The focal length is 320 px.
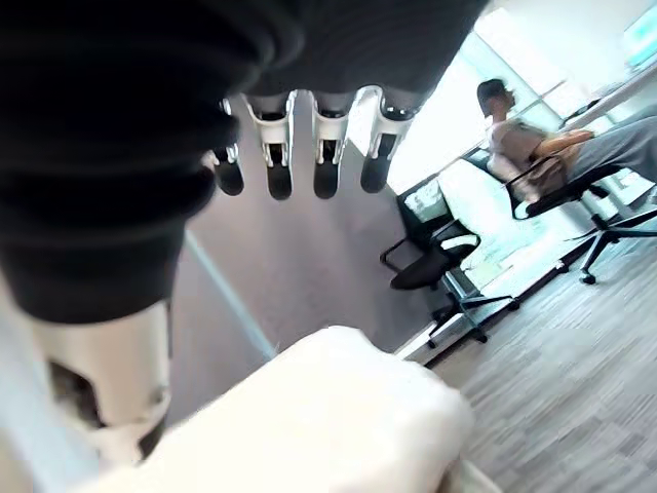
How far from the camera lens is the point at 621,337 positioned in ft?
4.42

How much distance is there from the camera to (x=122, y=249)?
67 millimetres

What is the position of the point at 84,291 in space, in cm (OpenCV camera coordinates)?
(-5.0, 0.6, 6.9)

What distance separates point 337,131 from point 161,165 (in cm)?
10.4

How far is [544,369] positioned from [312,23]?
183.2cm

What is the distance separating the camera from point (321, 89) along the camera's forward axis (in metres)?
0.08

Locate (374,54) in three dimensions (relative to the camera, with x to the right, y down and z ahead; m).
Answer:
(0.012, -0.047, 0.073)

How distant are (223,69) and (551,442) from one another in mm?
1483

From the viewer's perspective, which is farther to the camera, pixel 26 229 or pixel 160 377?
pixel 160 377

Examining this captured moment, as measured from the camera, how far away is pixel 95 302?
71mm

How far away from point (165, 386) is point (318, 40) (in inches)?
4.42

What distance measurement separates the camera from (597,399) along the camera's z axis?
1151mm

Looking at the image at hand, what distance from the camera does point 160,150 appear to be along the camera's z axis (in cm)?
5.7

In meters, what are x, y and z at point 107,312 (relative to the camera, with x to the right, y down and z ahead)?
(-0.049, 0.011, 0.074)

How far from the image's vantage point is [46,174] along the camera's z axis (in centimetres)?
5.3

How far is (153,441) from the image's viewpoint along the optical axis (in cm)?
11.6

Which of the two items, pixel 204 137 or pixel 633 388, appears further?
pixel 633 388

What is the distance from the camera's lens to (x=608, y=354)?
4.301 feet

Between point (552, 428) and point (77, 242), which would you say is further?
point (552, 428)

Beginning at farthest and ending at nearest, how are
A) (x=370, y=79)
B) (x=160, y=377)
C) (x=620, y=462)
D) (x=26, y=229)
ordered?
(x=620, y=462) > (x=160, y=377) > (x=370, y=79) > (x=26, y=229)

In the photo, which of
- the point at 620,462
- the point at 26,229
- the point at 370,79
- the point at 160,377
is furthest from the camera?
the point at 620,462

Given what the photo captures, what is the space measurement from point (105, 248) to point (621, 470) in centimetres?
129.7

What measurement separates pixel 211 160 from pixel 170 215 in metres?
0.11
